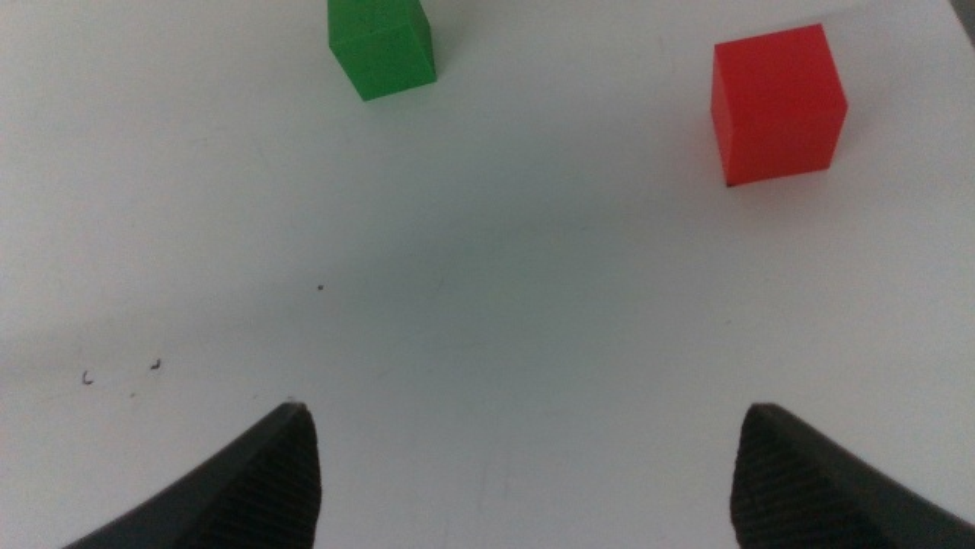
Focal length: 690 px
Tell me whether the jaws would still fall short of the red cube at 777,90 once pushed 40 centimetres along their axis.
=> no
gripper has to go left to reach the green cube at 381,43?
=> yes
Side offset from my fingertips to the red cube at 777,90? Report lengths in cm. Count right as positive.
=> 12.7
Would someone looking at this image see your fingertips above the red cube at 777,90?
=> no
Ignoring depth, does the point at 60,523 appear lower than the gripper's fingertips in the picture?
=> yes
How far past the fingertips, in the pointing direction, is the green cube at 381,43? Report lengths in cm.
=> 32.5
